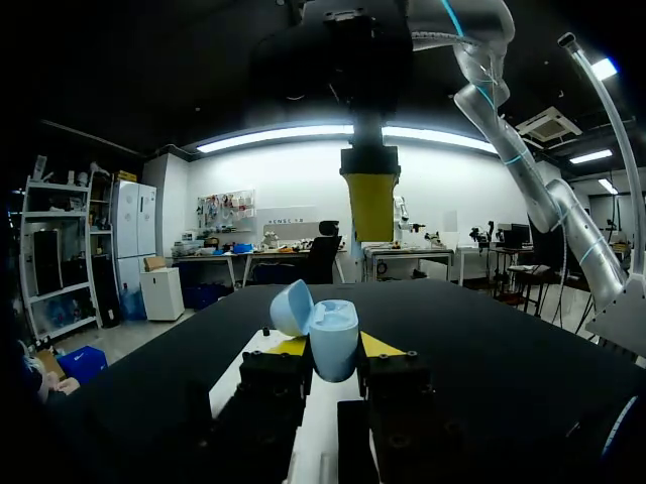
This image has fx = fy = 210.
Can you tell how far the point at [205, 153] is from the camera? Tell me briefly.
Answer: It's roughly 302 centimetres from the lens.
Guess how far the point at [356, 102] is from the lens. Tell me briefly.
Answer: The point at [356, 102] sits about 9 centimetres away.
Quick one: depth of the point at [428, 220]? Tell me briefly.
Answer: Somewhere near 307 centimetres.
Give the depth of the point at [279, 146] relative to the camera. Tell me briefly.
Answer: Depth: 307 centimetres.
the point at [248, 120] vs the point at [418, 322], which is further away
Tell me briefly.
Answer: The point at [248, 120] is further.
how far is it the point at [428, 220] to the point at [248, 120]
Tell me briefly.
Answer: Estimated: 319 centimetres.
